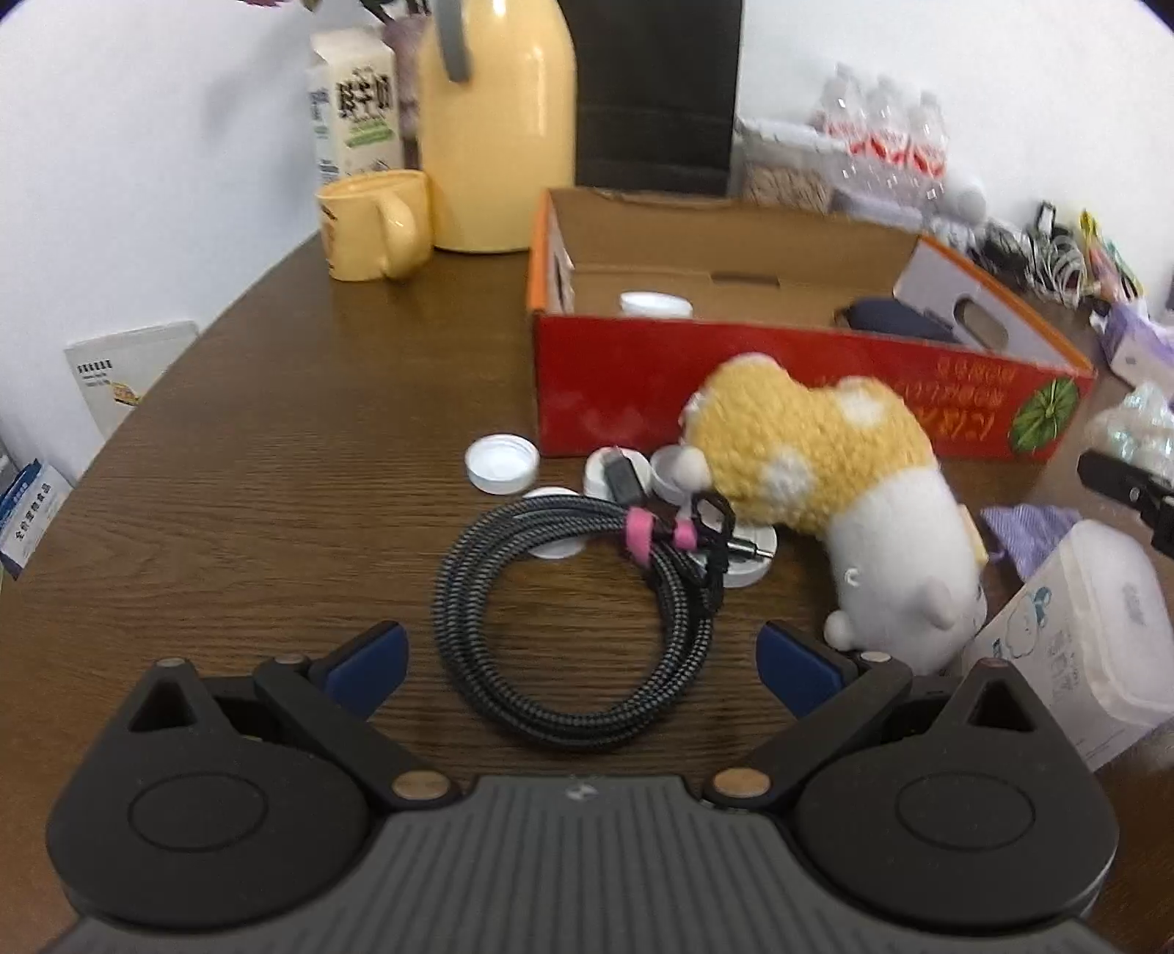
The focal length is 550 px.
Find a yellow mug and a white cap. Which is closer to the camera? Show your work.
Yellow mug: at (376, 227), depth ≈ 36.8 cm
White cap: at (499, 461), depth ≈ 22.7 cm
Depths: 22.7 < 36.8
Answer: white cap
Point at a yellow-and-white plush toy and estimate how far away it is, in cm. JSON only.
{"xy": [841, 465], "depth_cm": 17.4}
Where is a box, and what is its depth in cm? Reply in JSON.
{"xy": [352, 74], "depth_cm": 37.5}
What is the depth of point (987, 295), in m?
0.30
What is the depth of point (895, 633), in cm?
15.0
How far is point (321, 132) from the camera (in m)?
0.42
